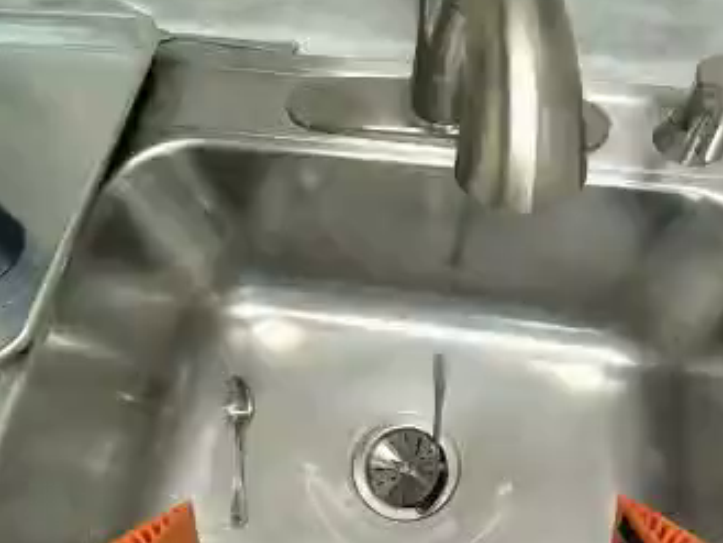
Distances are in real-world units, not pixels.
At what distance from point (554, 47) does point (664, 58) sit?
1.107 feet

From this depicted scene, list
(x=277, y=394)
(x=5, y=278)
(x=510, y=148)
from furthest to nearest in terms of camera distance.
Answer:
(x=277, y=394) → (x=5, y=278) → (x=510, y=148)

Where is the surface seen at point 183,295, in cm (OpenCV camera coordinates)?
(-18.4, 2.9, 57.0)

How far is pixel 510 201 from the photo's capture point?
0.208 m

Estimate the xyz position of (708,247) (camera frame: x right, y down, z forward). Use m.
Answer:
(0.284, -0.020, 0.426)

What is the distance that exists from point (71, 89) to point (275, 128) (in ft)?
0.632

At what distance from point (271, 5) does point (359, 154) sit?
0.523 feet

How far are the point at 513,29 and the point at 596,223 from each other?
0.960 ft

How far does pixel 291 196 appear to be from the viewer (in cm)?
51.2

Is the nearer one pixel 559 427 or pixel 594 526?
pixel 594 526

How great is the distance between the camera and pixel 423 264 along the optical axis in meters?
0.545

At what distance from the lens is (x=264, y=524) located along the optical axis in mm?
510

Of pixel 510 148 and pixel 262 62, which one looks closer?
pixel 510 148

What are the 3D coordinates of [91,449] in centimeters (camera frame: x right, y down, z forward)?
(-23.1, 15.2, 44.2)

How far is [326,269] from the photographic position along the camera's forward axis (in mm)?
580

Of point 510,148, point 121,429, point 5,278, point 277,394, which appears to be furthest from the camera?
point 277,394

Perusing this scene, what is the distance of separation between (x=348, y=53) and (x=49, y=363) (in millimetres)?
359

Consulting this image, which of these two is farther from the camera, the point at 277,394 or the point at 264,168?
the point at 277,394

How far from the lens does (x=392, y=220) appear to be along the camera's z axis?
0.509 meters

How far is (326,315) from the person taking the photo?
609 mm

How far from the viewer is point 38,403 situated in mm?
397

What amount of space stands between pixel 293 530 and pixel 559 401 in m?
0.316

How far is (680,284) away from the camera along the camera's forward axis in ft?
1.514
